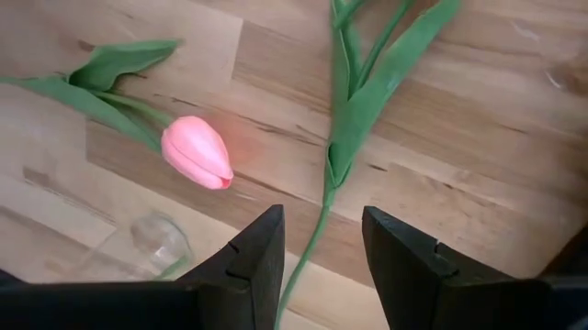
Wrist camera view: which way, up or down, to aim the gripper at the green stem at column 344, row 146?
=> up
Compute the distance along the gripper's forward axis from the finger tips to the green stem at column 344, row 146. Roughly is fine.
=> 46mm
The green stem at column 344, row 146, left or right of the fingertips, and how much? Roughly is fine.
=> 12mm to the right
